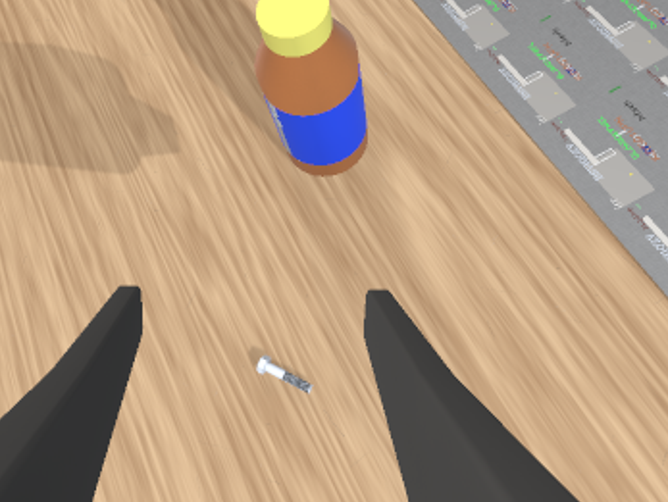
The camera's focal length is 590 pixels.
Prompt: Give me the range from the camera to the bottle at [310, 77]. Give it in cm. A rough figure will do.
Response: I'd estimate 25 cm.

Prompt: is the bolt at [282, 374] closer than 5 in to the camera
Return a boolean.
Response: false

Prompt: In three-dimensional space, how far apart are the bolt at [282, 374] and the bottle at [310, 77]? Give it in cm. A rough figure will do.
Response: Best guess: 14 cm.

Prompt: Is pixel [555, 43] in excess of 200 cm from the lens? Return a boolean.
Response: false

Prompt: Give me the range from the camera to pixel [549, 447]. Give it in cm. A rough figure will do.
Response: Estimated at 29 cm.

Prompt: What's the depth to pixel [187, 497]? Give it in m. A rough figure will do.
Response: It's 0.29 m away.

